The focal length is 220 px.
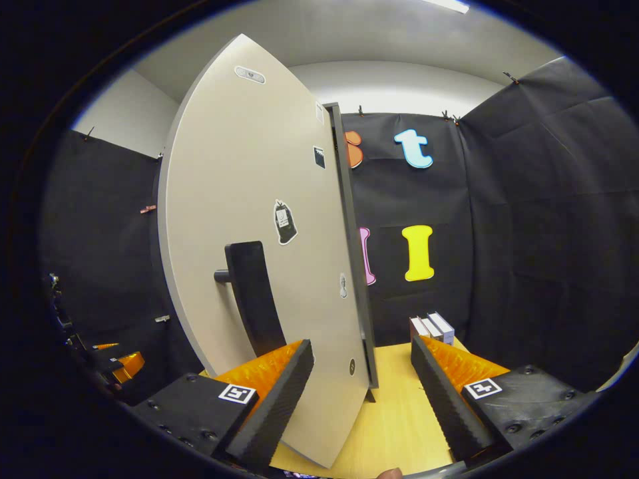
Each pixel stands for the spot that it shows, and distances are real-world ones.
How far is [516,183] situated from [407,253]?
592mm

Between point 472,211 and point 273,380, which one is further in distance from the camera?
point 472,211

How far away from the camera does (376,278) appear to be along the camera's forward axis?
2.918ft

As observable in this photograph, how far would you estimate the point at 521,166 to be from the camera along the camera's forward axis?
0.465 m

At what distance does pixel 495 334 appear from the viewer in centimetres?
62.3

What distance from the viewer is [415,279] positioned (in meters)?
0.865

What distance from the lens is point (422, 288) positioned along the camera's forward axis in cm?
86.1

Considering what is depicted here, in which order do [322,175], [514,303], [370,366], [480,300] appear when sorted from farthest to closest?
[480,300]
[514,303]
[370,366]
[322,175]

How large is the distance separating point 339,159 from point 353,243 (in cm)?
18.7

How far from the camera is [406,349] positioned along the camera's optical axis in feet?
2.185

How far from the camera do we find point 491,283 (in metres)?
0.691

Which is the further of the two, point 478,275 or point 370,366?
point 478,275

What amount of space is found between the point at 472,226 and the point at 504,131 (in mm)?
544

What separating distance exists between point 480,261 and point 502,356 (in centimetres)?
54.4

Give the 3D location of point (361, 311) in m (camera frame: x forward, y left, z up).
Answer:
(0.385, -0.077, -0.160)

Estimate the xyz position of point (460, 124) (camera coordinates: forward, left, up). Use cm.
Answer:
(79.6, -71.8, 72.0)

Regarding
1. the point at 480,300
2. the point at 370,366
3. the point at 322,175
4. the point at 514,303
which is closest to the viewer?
the point at 322,175

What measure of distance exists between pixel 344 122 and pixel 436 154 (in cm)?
49.5

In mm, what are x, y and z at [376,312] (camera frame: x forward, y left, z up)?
(891, -251, -380)

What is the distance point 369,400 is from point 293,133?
2.371 ft

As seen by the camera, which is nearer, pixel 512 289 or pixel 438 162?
pixel 512 289

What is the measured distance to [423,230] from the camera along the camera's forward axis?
859 mm

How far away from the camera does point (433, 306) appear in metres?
0.851
